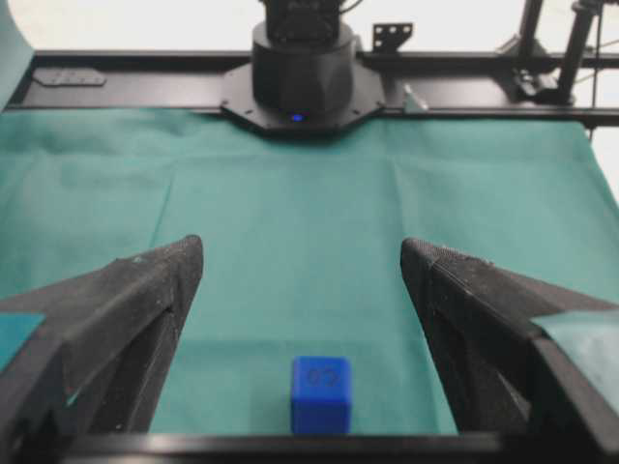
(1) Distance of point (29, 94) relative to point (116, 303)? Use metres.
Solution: 0.814 m.
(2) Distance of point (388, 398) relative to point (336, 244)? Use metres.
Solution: 0.175 m.
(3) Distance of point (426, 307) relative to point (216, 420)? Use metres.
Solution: 0.316 m.
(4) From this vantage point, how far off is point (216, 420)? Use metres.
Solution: 0.434 m.
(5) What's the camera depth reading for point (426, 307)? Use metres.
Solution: 0.154 m.
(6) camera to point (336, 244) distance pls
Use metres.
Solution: 0.582 m.
